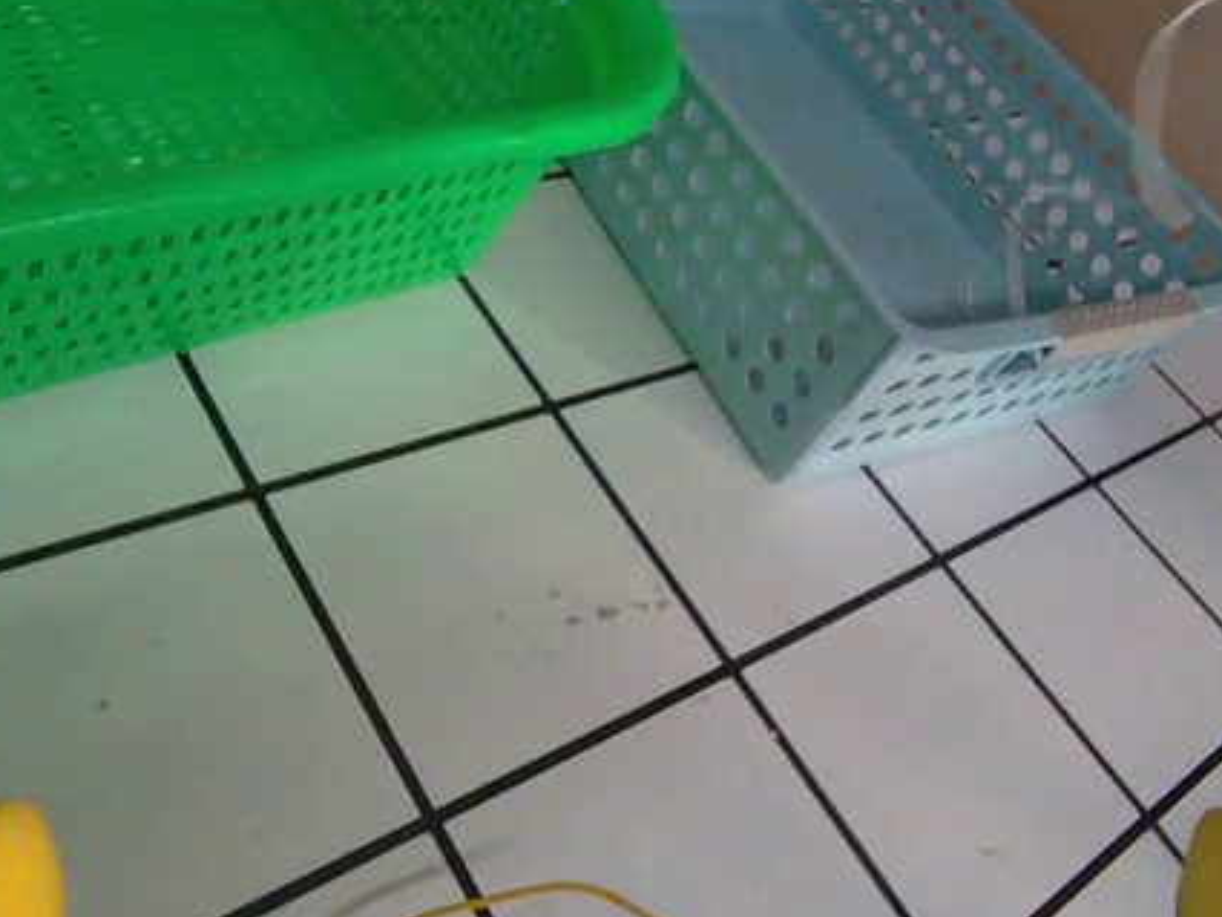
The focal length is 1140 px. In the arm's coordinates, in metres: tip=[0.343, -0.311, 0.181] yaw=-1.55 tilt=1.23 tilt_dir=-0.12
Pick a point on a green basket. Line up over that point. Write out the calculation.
Green basket: pixel (99, 61)
Spot straight below the gripper: below the picture
Offset right in the picture ≈ -0.123 m
Offset up in the picture ≈ 0.314 m
Picture right, in the arm's axes = (cos(yaw), sin(yaw)) = (cos(-1.55), sin(-1.55)) = (0.021, -1.000)
Picture up, in the arm's axes = (-sin(yaw), cos(yaw)) = (1.000, 0.021)
Move = offset right · picture right + offset up · picture up = -0.123 · (0.021, -1.000) + 0.314 · (1.000, 0.021) = (0.311, 0.130) m
New position = tip + move = (0.343, -0.311) + (0.311, 0.130) = (0.654, -0.181) m
Distance to move = √(0.311² + 0.130²) = 0.337 m
Lined up before the move (within 0.02 m)? 0.337 ≥ 0.02, so no
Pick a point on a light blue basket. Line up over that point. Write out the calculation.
Light blue basket: pixel (898, 242)
Spot straight below the gripper: below the picture
Offset right in the picture ≈ 0.193 m
Offset up in the picture ≈ 0.358 m
Picture right, in the arm's axes = (cos(yaw), sin(yaw)) = (cos(-1.55), sin(-1.55)) = (0.021, -1.000)
Picture up, in the arm's axes = (-sin(yaw), cos(yaw)) = (1.000, 0.021)
Move = offset right · picture right + offset up · picture up = 0.193 · (0.021, -1.000) + 0.358 · (1.000, 0.021) = (0.362, -0.185) m
New position = tip + move = (0.343, -0.311) + (0.362, -0.185) = (0.705, -0.496) m
Distance to move = √(0.362² + (-0.185)²) = 0.407 m
Lined up before the move (within 0.02 m)? 0.407 ≥ 0.02, so no
